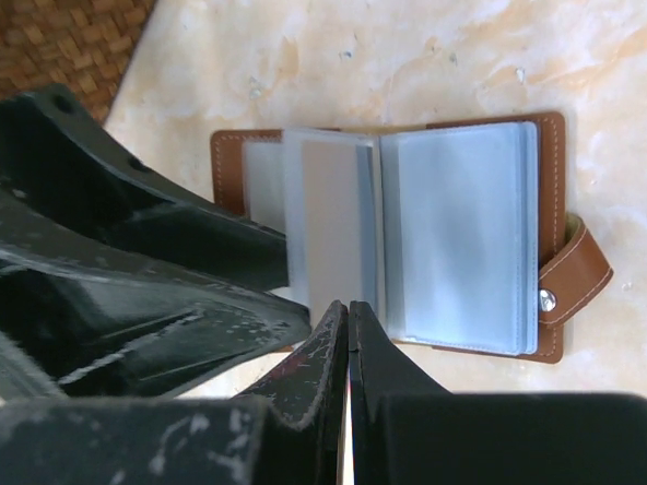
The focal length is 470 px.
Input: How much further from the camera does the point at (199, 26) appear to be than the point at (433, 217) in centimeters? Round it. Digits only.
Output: 8
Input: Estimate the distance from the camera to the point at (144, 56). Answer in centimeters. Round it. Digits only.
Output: 30
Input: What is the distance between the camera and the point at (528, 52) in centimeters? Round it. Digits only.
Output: 19
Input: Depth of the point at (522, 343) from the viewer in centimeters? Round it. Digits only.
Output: 19
